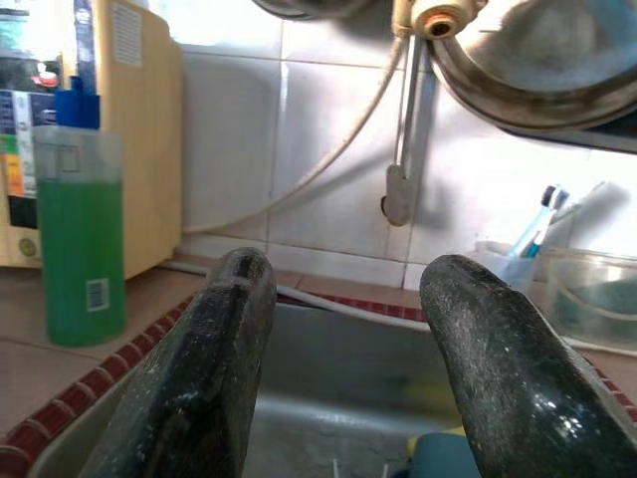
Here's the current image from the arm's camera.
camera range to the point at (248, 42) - 493 mm.
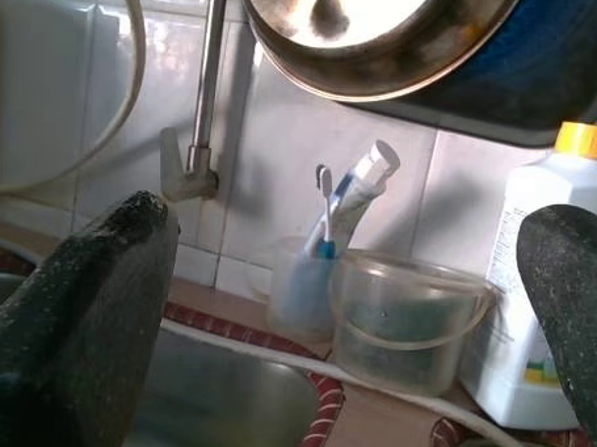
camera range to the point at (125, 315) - 75 mm.
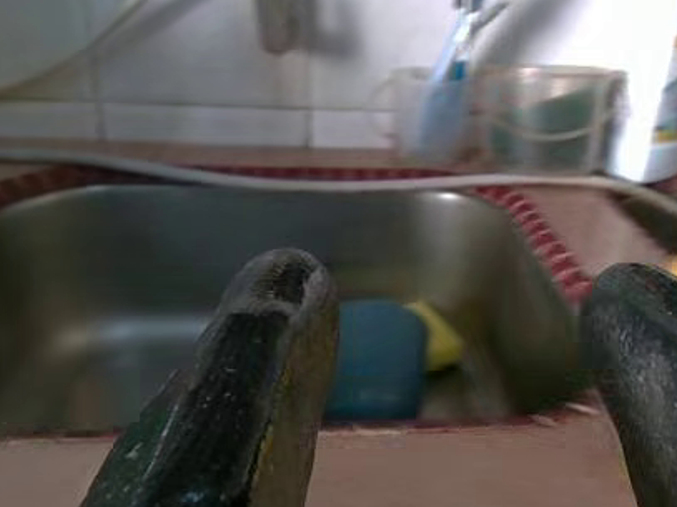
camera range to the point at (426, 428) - 274 mm.
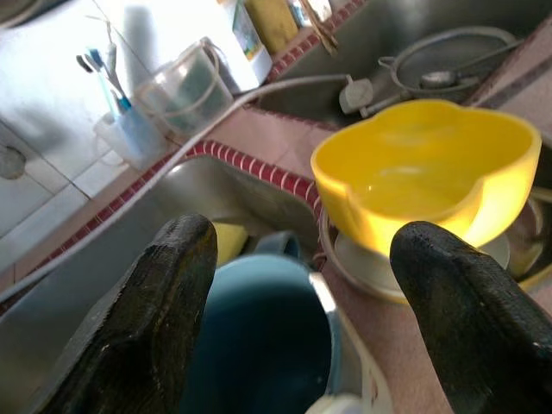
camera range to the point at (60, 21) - 430 mm.
